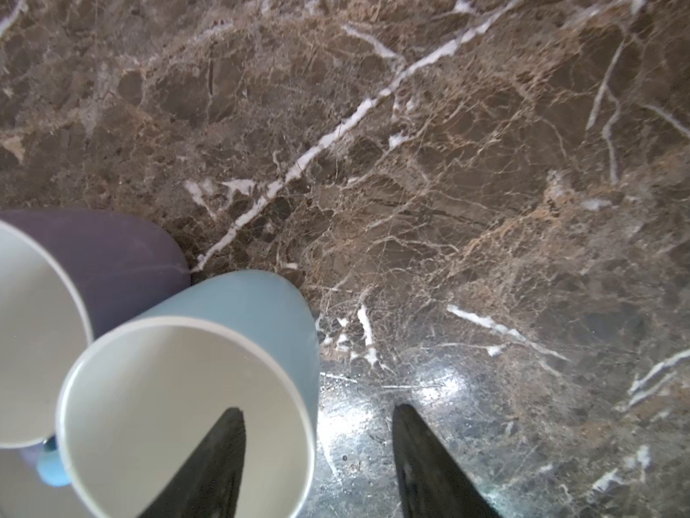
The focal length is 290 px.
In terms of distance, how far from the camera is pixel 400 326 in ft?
0.63

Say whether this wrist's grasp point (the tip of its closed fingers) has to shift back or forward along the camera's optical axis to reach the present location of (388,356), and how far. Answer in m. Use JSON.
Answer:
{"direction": "forward", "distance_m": 0.103}

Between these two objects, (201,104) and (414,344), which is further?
(414,344)

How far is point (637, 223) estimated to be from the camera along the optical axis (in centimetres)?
18.6

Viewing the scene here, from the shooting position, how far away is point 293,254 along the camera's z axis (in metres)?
0.18

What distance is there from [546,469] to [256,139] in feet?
0.93

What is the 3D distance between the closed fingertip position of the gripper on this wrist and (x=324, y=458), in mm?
143

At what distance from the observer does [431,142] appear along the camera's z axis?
0.569 ft

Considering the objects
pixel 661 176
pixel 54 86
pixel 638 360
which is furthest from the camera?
pixel 638 360

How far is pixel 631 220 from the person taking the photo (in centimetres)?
18.6

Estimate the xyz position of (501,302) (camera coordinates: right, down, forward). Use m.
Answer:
(0.097, 0.025, 0.193)

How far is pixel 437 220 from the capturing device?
7.15 inches

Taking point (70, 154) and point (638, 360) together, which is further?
point (638, 360)

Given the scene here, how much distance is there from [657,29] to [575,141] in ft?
0.20

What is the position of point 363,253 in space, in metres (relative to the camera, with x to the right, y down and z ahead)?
(0.011, -0.003, 0.184)

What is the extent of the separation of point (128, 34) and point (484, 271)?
24.8 cm

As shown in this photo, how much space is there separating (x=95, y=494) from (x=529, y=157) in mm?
245

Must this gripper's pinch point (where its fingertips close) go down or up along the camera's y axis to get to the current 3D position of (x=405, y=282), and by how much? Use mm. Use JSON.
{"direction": "up", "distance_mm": 36}

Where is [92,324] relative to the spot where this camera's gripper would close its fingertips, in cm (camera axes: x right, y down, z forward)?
(-8.0, -2.8, 0.2)

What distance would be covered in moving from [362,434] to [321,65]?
22.4 cm

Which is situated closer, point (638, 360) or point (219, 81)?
point (219, 81)

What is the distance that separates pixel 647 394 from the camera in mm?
207

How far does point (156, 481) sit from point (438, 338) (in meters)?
0.16

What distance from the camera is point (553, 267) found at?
7.46 inches

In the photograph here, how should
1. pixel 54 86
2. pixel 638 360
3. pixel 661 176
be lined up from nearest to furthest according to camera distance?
pixel 54 86, pixel 661 176, pixel 638 360

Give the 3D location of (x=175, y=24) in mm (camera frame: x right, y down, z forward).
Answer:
(-96, -125, 156)

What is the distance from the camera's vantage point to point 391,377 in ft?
0.65
